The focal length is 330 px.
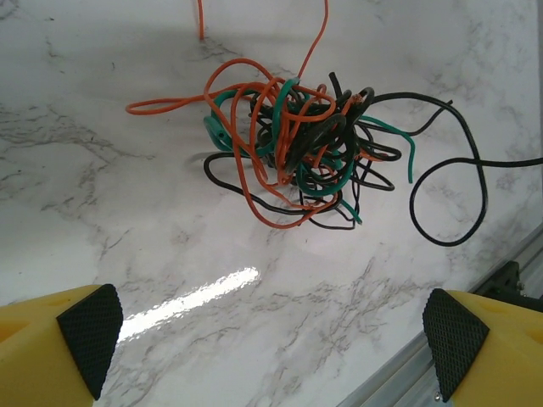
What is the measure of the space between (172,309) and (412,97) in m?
0.261

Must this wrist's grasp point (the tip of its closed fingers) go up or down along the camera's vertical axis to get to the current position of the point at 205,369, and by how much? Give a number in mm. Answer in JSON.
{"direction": "down", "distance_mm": 63}

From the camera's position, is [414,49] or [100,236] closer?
[100,236]

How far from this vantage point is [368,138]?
254mm

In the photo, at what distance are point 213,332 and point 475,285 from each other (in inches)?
13.64

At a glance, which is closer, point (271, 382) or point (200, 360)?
point (200, 360)

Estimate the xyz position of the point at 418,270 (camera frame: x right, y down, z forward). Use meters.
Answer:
(0.141, 0.064, 0.312)

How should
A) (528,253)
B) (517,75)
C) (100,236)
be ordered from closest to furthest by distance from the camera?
1. (100,236)
2. (517,75)
3. (528,253)

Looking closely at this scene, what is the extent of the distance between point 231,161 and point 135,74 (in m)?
0.065

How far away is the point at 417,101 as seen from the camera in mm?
299

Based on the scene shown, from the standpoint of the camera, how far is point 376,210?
269mm

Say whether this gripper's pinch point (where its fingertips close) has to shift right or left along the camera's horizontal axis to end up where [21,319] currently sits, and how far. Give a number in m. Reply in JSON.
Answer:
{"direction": "left", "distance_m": 0.056}

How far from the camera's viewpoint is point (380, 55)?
0.868 ft

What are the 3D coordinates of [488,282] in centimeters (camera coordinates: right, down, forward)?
(26.9, 9.8, 40.3)

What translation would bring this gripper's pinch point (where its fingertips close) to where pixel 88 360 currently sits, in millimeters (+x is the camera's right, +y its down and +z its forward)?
(-46, 9, -15)

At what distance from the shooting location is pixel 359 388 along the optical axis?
26.6 cm

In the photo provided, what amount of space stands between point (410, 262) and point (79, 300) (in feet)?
0.937

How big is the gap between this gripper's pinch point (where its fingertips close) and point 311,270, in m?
0.138

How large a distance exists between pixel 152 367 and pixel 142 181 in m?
0.094

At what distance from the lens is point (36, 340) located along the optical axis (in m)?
0.064

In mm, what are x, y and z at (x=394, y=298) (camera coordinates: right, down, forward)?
(111, 84, 291)

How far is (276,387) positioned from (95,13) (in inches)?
9.11

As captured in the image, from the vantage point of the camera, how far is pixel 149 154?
0.530 ft

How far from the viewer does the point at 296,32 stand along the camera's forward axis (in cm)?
21.3

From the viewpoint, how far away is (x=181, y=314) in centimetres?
17.4

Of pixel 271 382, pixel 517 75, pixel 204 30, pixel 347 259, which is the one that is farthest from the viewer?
pixel 517 75

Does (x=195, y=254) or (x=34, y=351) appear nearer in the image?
(x=34, y=351)
